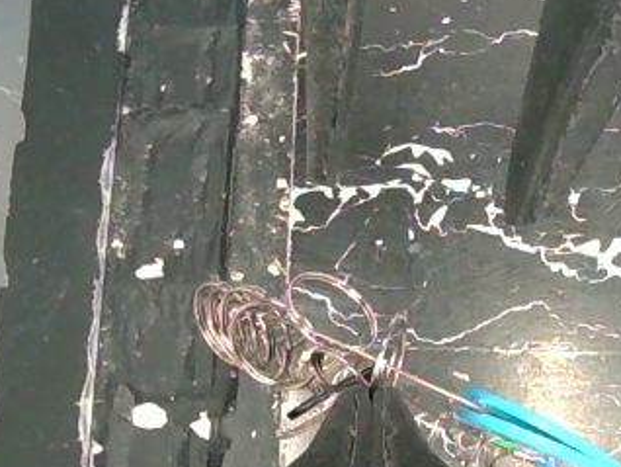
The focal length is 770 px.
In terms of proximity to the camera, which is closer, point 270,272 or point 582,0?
point 582,0

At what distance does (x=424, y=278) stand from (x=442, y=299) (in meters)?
0.014

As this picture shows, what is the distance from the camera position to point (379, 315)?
0.390 meters

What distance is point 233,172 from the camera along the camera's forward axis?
429mm

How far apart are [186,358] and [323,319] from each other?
7.5 cm

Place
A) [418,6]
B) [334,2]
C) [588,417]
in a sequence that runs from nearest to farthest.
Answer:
[334,2], [588,417], [418,6]

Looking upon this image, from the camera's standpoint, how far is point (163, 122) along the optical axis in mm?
437

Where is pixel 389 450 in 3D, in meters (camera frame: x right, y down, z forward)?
(0.011, 0.030, 0.104)

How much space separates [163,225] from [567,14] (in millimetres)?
326

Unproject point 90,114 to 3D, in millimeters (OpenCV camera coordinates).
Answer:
(-120, -64, 440)

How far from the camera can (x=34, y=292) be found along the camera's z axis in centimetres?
41.9

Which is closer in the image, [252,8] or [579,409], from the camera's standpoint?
[579,409]

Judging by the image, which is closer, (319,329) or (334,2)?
(334,2)

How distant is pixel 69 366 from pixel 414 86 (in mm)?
235

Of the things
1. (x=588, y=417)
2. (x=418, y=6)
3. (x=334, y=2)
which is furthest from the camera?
(x=418, y=6)

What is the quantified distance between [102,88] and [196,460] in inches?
8.25

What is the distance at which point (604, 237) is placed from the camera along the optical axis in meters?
0.383

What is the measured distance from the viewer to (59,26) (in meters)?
0.457

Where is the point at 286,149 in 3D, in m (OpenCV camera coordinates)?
(-0.013, -0.045, 0.430)

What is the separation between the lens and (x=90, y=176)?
0.431 m

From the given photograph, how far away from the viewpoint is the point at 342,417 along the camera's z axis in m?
0.121

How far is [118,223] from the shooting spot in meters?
0.423

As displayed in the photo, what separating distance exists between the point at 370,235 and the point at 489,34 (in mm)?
129
